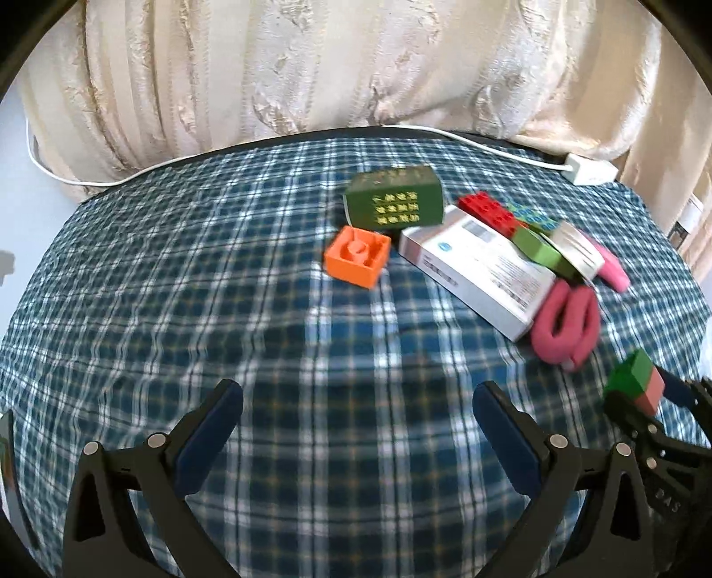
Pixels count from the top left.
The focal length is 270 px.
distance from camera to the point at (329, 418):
12.8 centimeters
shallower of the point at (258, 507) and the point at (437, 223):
the point at (258, 507)
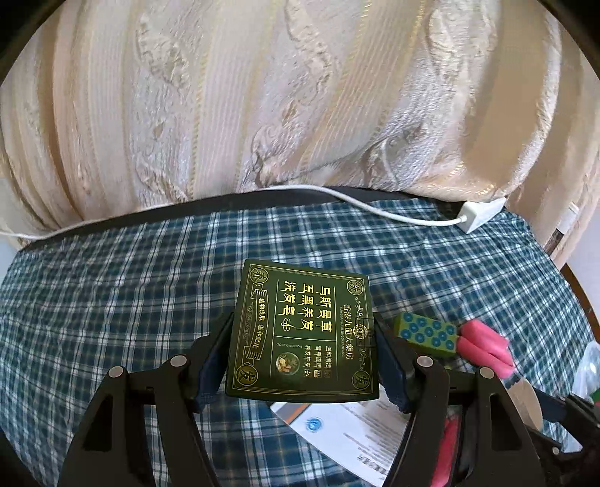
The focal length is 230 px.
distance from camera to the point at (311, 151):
27.2 centimeters
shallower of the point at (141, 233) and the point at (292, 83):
the point at (292, 83)
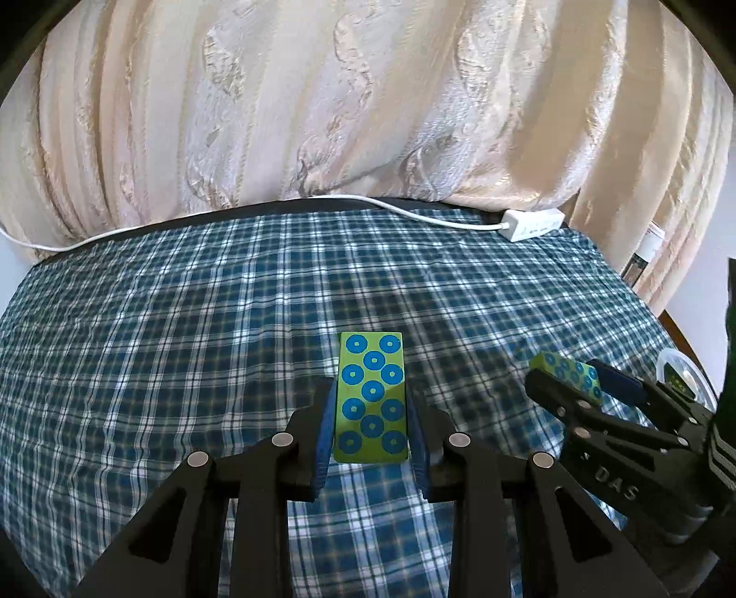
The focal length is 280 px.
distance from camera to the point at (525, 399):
20.1 centimeters
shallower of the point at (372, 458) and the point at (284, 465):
the point at (284, 465)
